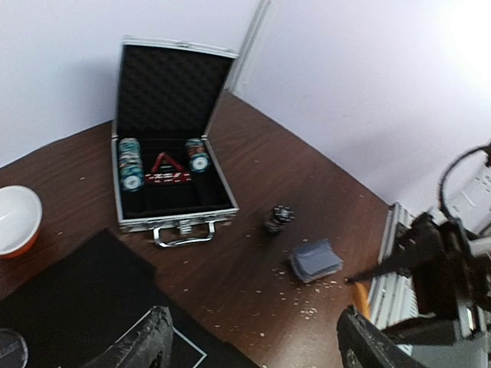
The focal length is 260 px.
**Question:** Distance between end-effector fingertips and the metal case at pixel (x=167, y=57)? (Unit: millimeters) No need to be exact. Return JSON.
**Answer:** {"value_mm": 429}

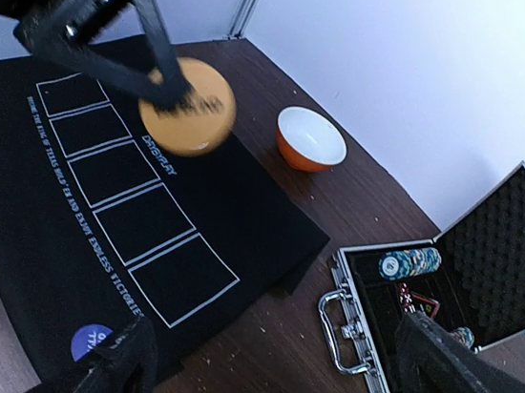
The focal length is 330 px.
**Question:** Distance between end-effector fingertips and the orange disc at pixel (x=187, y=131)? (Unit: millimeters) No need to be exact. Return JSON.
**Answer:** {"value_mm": 103}

